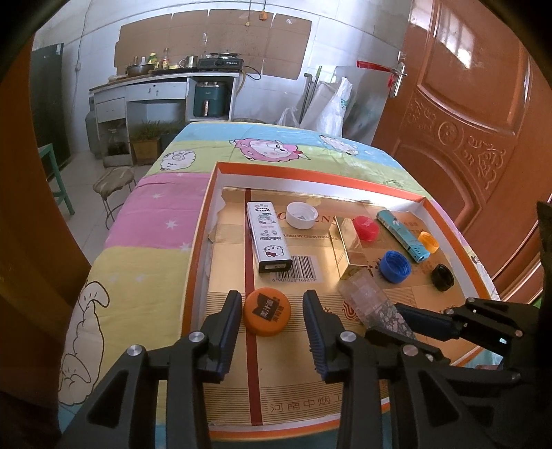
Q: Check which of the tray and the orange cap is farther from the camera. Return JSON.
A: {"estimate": "tray"}
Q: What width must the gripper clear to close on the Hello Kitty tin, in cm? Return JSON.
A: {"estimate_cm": 2.5}
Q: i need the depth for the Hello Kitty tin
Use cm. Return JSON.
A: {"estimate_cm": 16.4}
